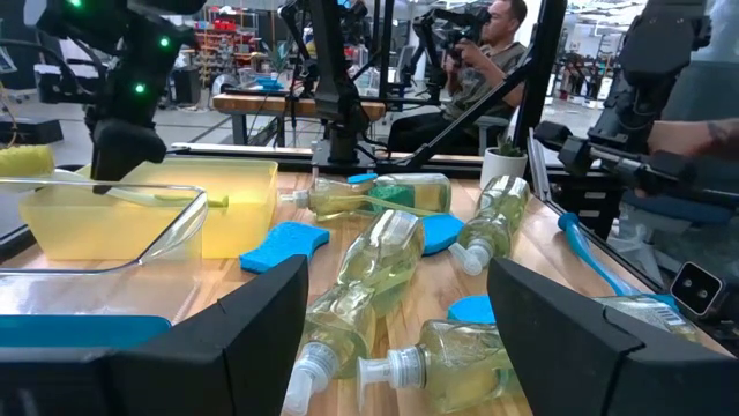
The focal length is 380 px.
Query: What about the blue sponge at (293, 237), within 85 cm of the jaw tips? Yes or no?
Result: Yes.
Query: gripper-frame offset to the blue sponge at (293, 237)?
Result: 11.0 cm left, 13.8 cm down, 33.8 cm forward.
